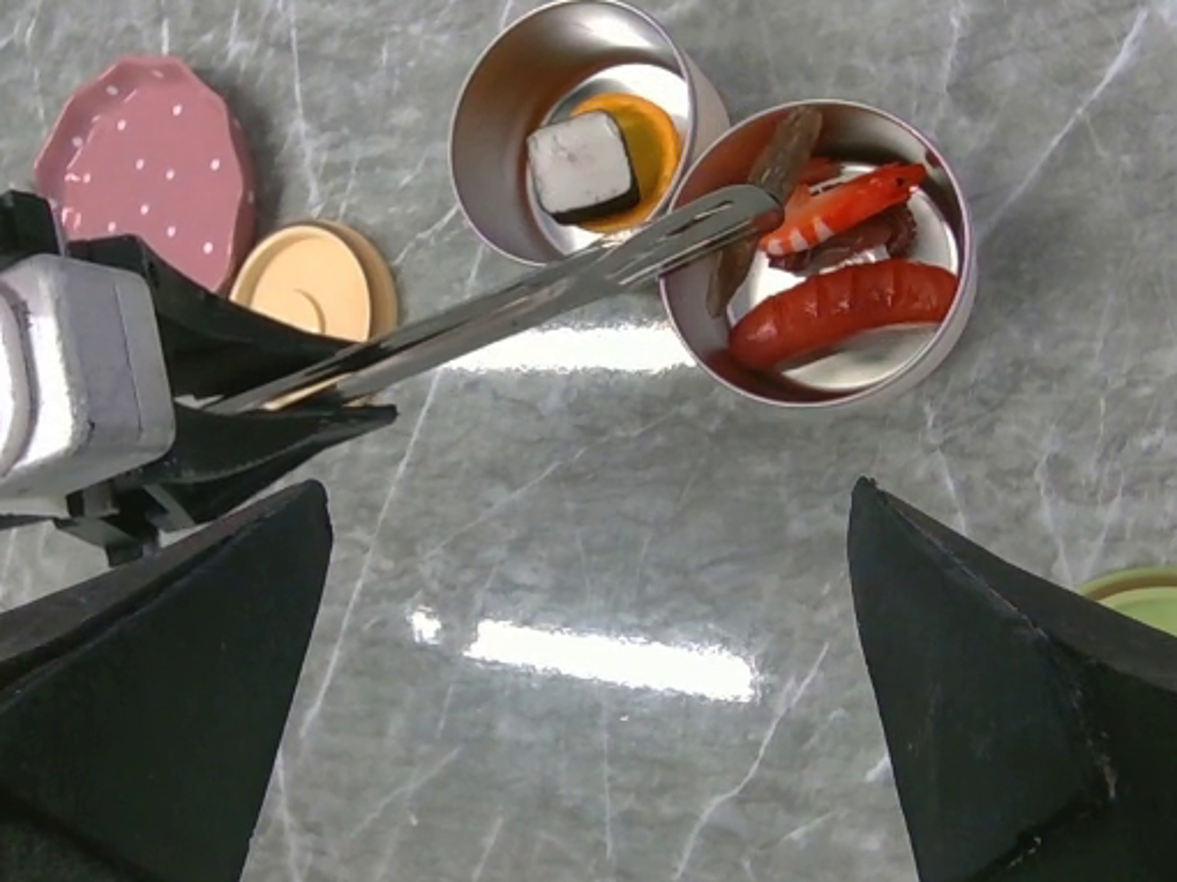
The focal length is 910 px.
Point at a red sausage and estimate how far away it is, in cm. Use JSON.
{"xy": [795, 326], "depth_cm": 36.7}
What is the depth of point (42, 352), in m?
0.171
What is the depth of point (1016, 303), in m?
0.363
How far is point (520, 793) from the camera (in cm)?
44.8
